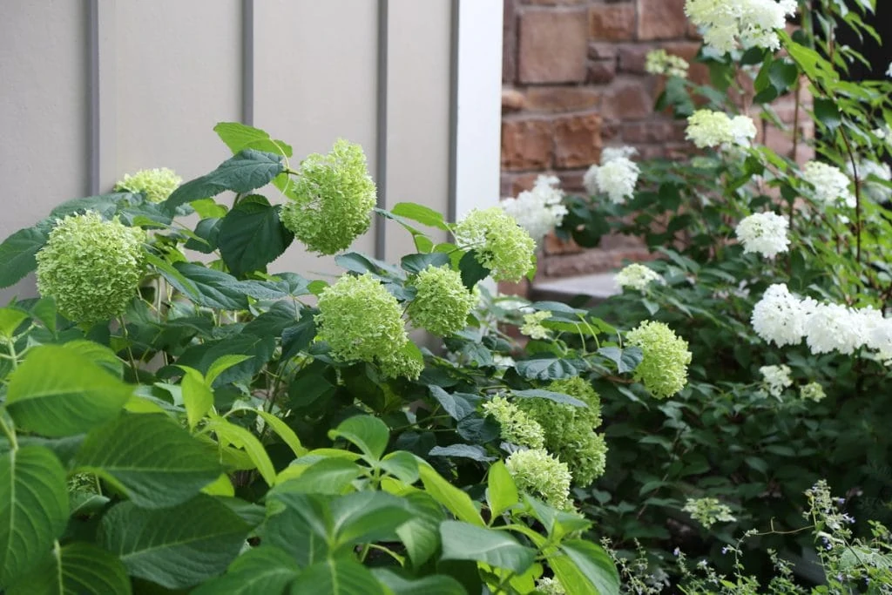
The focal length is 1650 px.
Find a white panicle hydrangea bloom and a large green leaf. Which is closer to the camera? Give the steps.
White panicle hydrangea bloom: at (719, 129), depth ~ 328.5 cm
Large green leaf: at (174, 541), depth ~ 164.5 cm
Compare the depths: 164.5 < 328.5
Closer: large green leaf
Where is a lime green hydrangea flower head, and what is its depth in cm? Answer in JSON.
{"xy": [331, 199], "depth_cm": 221.5}
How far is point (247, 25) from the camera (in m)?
2.755
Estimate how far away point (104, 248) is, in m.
2.120
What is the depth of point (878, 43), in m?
4.165
